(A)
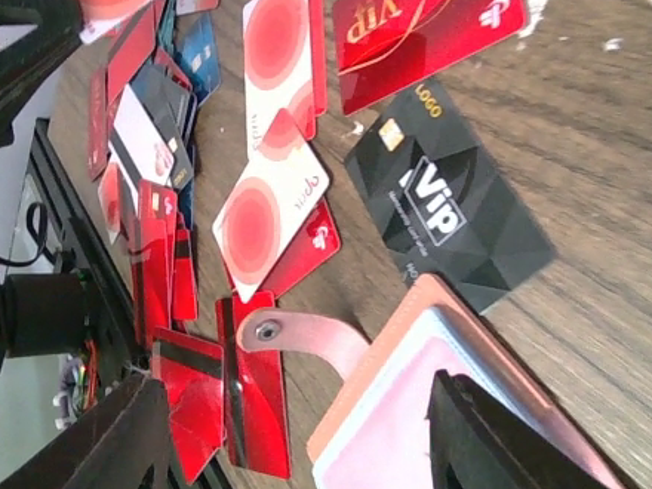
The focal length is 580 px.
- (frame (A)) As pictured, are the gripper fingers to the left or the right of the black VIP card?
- left
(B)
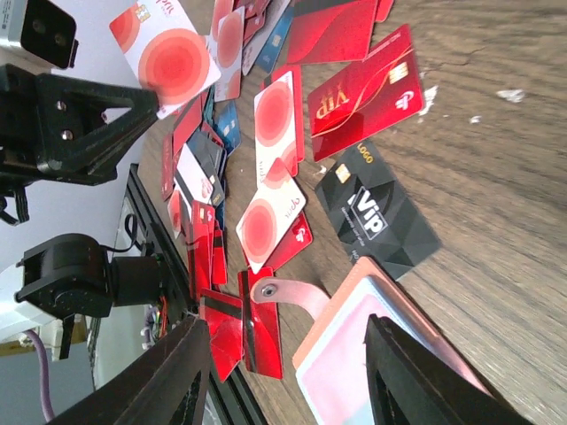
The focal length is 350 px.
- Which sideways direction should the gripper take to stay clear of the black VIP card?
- left
